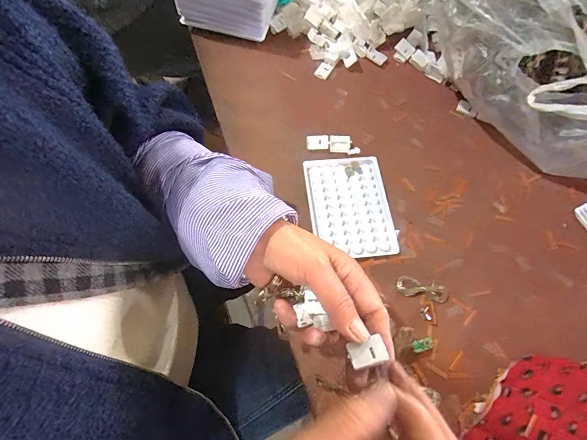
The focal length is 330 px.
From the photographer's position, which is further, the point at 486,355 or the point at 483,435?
the point at 486,355

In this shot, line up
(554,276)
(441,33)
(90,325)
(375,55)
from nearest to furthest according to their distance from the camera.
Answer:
(90,325) < (554,276) < (441,33) < (375,55)

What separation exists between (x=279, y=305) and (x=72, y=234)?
0.160 m

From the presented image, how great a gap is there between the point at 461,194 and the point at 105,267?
1.291ft

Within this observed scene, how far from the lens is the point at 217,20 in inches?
18.66

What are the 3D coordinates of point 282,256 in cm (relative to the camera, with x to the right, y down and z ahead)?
(-0.9, 2.9, 25.9)

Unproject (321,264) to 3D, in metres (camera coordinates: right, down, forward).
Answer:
(0.022, 0.034, 0.249)

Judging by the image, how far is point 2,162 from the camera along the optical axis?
0.630 feet

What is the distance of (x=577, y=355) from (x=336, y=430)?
29.7cm

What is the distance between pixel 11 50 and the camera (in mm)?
208

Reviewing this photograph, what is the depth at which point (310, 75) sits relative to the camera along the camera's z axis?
480 mm

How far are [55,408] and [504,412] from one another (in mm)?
361

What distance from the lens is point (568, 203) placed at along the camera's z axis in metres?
0.413

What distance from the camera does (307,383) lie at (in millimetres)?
314

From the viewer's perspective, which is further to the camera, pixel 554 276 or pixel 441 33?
pixel 441 33

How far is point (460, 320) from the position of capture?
343 millimetres

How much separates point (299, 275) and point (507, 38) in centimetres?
33.7

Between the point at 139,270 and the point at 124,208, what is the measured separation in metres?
0.072

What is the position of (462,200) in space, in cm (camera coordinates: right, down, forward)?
(20.9, -2.4, 40.4)

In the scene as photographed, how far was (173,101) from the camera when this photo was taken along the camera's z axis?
1.265 feet

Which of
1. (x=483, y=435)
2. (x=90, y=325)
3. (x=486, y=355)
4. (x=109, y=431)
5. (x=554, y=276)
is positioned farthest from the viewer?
(x=554, y=276)

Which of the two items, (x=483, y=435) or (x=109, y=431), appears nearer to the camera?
(x=109, y=431)

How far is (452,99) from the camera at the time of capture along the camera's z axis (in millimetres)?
469
